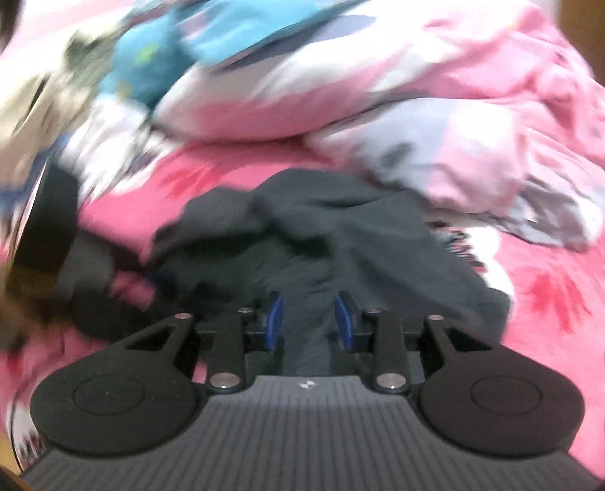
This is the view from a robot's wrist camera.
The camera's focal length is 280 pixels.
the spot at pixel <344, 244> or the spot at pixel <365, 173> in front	the spot at pixel <344, 244>
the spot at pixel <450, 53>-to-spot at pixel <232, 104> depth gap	10 centimeters
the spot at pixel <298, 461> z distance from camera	4 centimeters
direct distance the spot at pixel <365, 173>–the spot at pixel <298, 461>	39 centimeters
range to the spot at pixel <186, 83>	38 centimeters
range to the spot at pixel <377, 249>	28 centimeters
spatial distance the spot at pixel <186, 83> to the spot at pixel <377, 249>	39 centimeters
